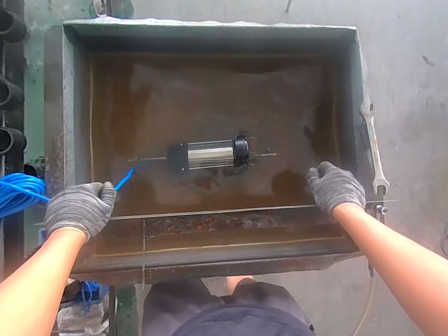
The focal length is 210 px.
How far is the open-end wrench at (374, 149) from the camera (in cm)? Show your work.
Edge pixels: (367, 101), (383, 194)
Actual size across the line of sight: about 22.7 cm
Apparent size = sqrt((383 - 367)^2 + (194 - 101)^2) = 94 px
Depth = focal length * actual size / apparent size = 210 * 22.7 / 94 = 50.7 cm
